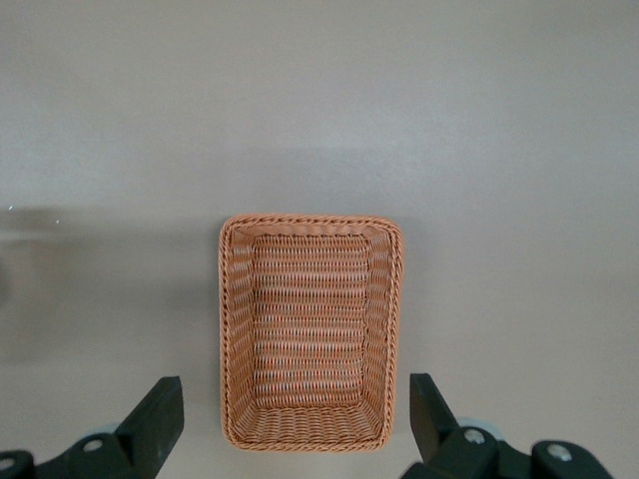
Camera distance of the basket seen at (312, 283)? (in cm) 57.5 centimetres
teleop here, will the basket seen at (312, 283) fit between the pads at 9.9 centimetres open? Nope
